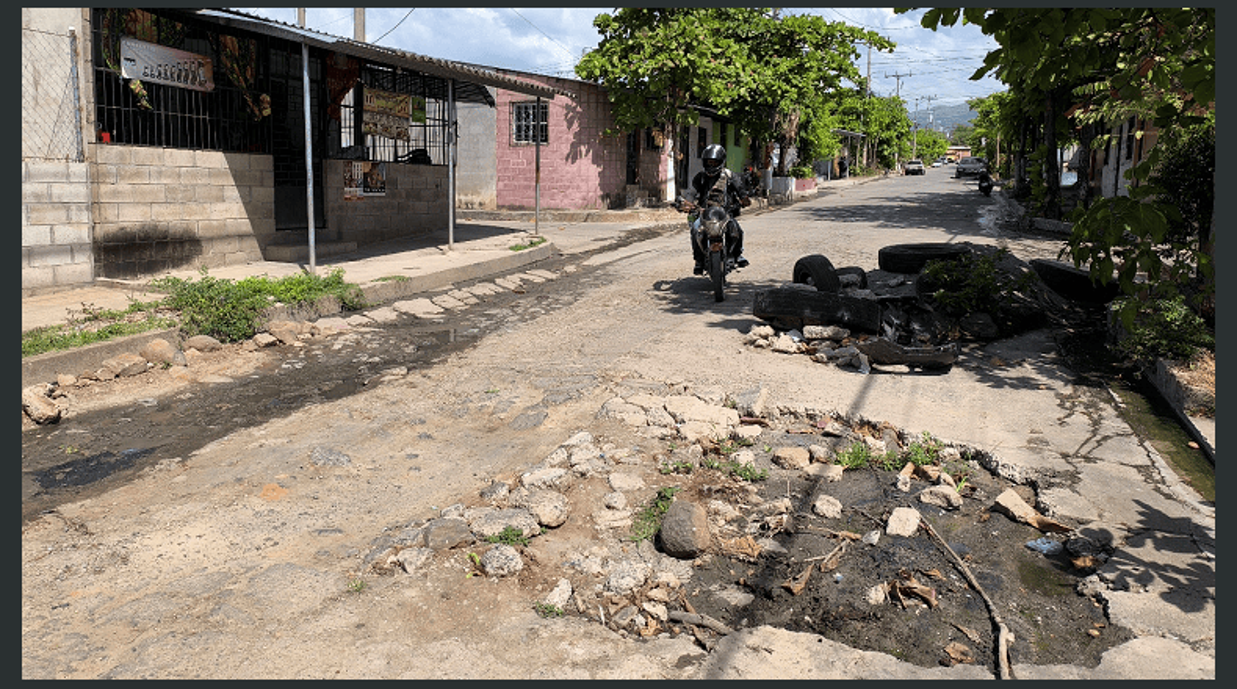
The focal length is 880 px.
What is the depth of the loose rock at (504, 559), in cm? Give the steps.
Edges: (480, 561), (523, 561)
Physical span ~ 18.9 cm
Span in the image = 523 - 480 = 43 px
Distance = focal length * physical span / span in the image = 880 * 18.9 / 43 = 386.8 cm
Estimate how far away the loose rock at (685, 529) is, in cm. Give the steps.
Edges: (683, 499), (683, 559)
Physical span ~ 27.4 cm
Span in the image = 559 - 499 = 60 px
Distance = focal length * physical span / span in the image = 880 * 27.4 / 60 = 401.9 cm
